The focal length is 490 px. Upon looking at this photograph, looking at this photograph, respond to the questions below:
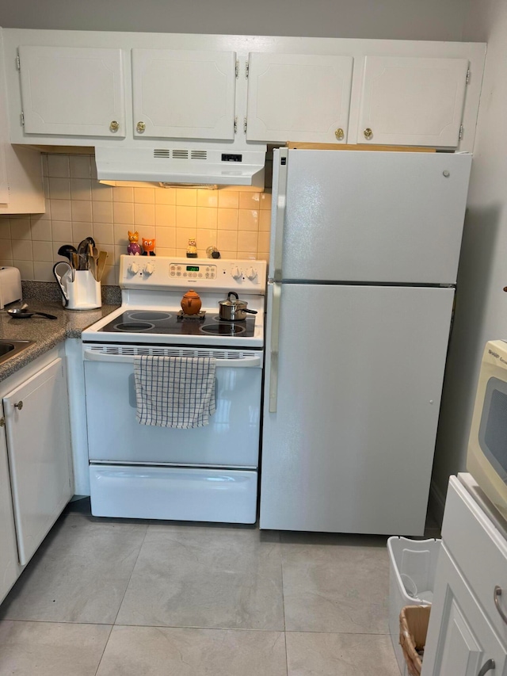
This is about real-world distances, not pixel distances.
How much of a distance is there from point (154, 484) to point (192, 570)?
0.40 metres

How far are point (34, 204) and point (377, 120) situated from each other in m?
1.71

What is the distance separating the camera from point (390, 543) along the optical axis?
1786 millimetres

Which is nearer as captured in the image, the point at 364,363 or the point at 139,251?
the point at 364,363

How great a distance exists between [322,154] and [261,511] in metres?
1.51

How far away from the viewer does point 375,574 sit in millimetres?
2014

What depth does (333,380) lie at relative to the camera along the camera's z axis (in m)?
1.98

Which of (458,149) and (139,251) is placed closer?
(458,149)

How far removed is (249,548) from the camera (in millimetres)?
2139

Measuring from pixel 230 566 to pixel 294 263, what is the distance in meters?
1.27

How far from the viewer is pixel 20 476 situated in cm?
173

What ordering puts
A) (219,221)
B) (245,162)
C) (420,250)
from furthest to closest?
(219,221)
(245,162)
(420,250)

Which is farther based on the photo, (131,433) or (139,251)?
(139,251)

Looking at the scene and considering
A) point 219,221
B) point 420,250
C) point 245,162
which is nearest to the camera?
point 420,250

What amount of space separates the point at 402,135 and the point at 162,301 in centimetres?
141

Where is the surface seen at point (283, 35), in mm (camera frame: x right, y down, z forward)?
(147, -1459, 2350)

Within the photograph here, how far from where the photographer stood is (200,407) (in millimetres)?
2051

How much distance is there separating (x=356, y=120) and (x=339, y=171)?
1.63ft

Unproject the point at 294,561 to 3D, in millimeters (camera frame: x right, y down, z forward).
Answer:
(174, 950, 2072)

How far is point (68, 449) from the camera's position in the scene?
2.21 meters

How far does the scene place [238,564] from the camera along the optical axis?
2035 millimetres

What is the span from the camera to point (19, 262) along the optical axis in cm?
266

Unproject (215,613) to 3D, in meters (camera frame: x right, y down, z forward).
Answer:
(-0.14, 1.01, 1.78)
